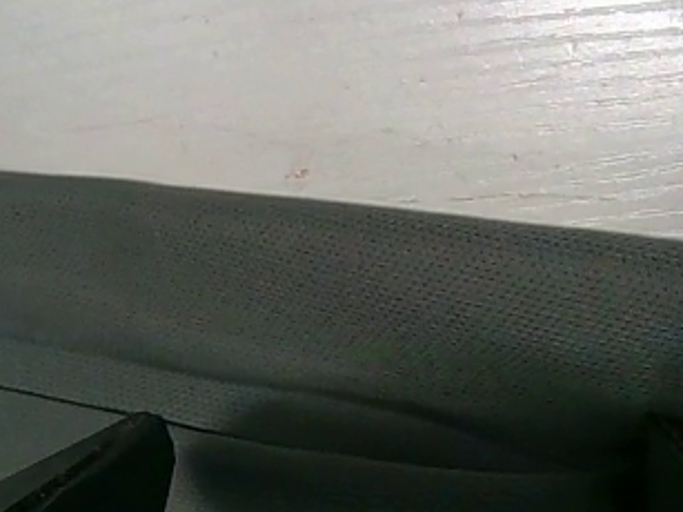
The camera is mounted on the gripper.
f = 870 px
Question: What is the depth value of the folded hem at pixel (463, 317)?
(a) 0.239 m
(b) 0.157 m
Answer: b

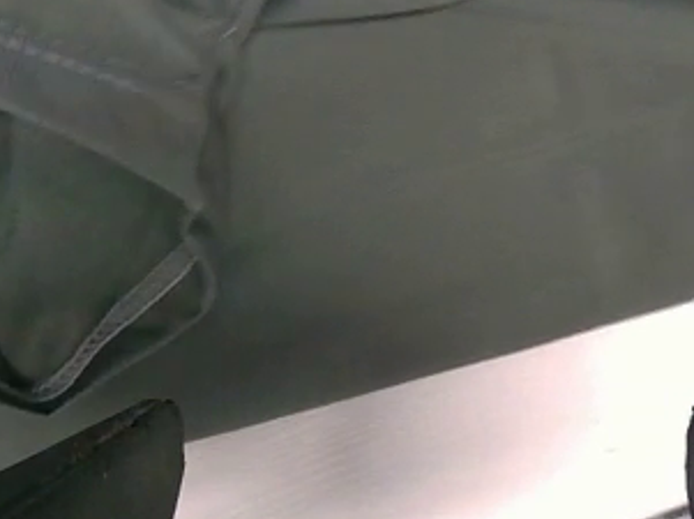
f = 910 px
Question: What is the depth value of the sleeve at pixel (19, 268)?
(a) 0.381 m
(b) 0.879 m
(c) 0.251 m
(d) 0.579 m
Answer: c

